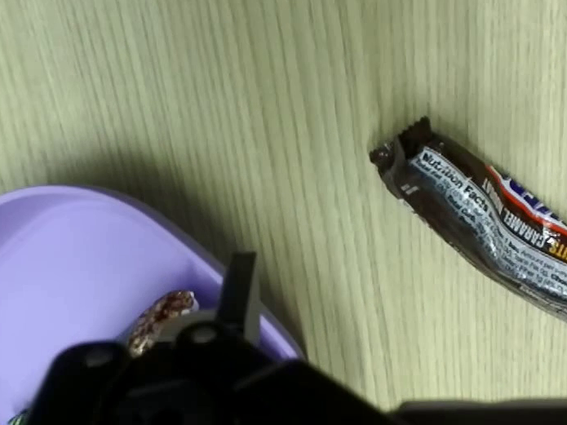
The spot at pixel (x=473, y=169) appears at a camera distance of 9 inches.
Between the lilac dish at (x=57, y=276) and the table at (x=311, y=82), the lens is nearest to the table.
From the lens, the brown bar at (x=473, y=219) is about 9 inches away.
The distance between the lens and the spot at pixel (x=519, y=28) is 9 inches.
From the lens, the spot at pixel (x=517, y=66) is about 9 inches away.
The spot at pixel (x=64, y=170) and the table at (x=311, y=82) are 5 inches apart.
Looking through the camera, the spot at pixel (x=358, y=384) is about 11 inches away.
